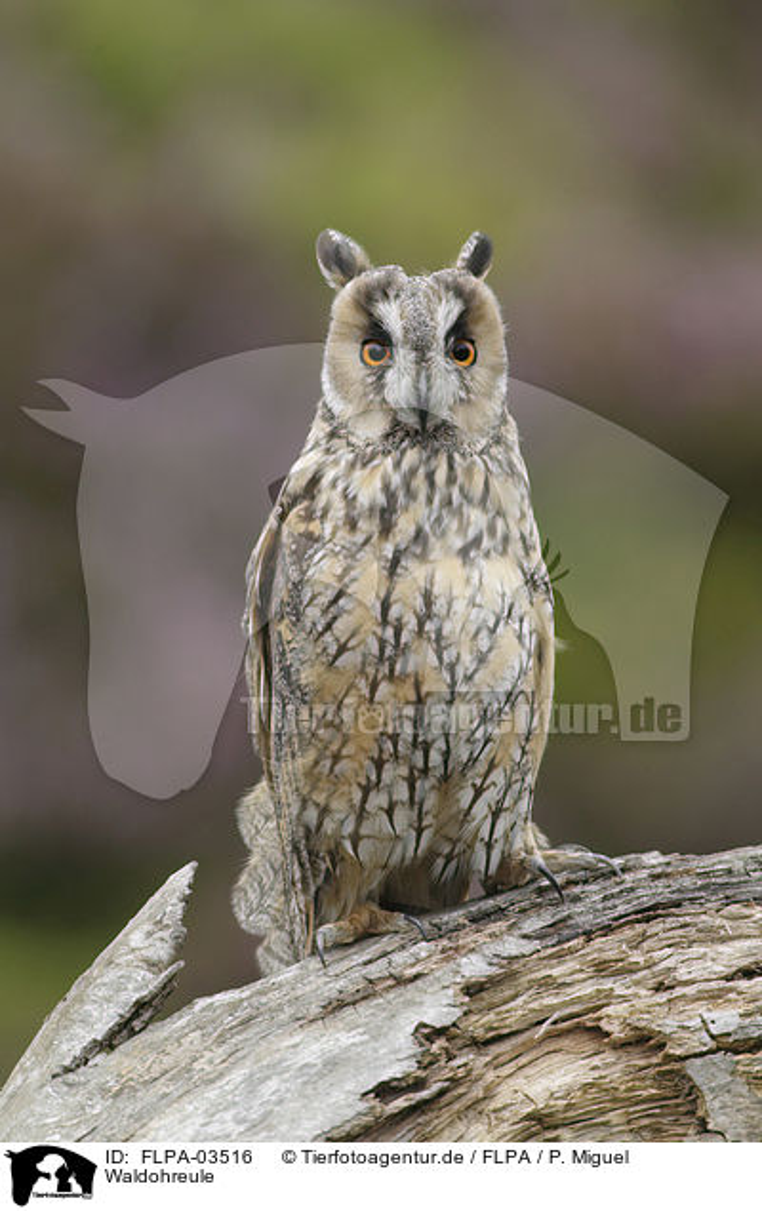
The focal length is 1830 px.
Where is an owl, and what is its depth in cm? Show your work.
Pixel: (399, 625)
Opposite edges: (376, 928), (421, 277)
Size in the image = √((421 − 376)² + (928 − 277)²) = 653 px
Real size ≈ 29.0 cm
Distance = focal length × real size ÷ size in the image = 1830 × 29.0 ÷ 653 = 81.3 cm
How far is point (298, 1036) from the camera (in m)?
0.77
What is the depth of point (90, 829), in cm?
86.7
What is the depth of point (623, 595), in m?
0.87
